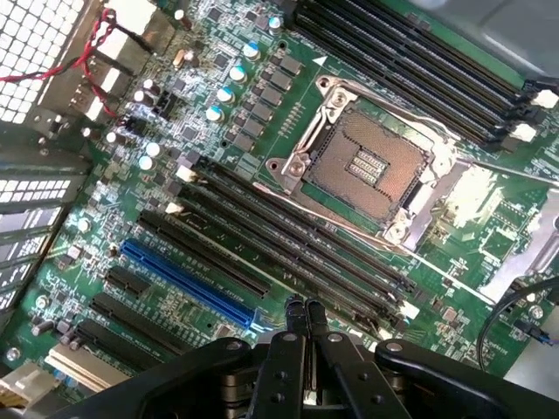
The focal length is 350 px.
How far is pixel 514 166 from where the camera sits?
0.651 ft

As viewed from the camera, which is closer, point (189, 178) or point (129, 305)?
point (189, 178)

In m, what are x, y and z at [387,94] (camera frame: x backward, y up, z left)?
(-0.198, 0.069, -0.063)

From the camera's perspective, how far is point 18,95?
159mm

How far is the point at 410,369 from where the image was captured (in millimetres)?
95

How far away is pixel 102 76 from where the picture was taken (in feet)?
0.62

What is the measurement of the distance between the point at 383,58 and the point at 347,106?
0.108 feet

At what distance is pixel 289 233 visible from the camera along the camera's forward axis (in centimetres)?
20.3

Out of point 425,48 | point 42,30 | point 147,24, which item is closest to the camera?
point 42,30

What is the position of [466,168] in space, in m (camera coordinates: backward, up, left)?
(-0.183, 0.024, -0.101)

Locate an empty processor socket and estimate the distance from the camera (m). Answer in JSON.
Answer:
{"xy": [367, 166], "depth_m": 0.201}

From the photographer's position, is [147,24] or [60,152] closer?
[147,24]

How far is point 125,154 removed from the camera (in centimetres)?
20.9

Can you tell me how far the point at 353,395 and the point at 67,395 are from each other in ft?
0.75

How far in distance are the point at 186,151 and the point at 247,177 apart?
0.132 feet

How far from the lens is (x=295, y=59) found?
19.2 cm

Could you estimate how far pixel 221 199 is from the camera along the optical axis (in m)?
0.21

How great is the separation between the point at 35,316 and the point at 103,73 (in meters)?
0.16
